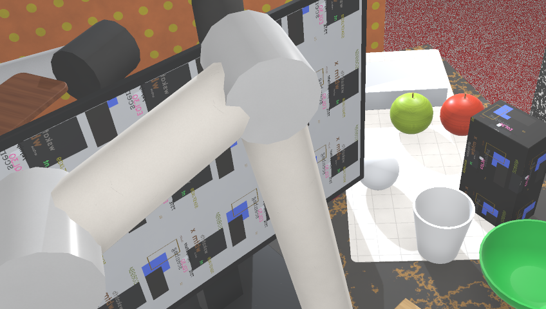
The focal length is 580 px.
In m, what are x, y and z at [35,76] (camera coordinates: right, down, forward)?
(-0.314, -0.103, 0.771)

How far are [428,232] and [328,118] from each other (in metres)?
0.208

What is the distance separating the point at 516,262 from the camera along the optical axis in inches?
31.54

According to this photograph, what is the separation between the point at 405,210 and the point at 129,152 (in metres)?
0.650

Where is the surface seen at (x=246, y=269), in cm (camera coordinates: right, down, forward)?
(-3.8, 16.3, 82.9)

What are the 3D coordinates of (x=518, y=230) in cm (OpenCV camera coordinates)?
(34.0, 10.5, 80.7)

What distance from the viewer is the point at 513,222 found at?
80.1 cm

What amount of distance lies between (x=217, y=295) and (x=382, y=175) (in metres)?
0.315

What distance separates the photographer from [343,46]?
26.59 inches

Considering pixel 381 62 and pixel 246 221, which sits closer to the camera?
pixel 246 221

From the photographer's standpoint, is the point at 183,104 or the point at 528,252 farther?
the point at 528,252

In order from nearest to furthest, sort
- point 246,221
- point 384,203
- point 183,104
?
1. point 183,104
2. point 246,221
3. point 384,203

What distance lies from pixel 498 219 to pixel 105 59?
604 mm

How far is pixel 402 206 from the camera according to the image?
90.6 cm

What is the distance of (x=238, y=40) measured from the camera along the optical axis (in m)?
0.357

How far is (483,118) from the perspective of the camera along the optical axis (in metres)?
0.797

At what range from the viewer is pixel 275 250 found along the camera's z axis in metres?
0.864

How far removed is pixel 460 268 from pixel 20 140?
0.600 meters

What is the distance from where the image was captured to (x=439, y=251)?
79.4 centimetres

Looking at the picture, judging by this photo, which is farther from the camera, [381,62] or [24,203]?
[381,62]

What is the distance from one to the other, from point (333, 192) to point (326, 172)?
0.048 m

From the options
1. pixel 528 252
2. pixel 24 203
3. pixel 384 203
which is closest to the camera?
pixel 24 203

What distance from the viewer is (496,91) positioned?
2.398 m
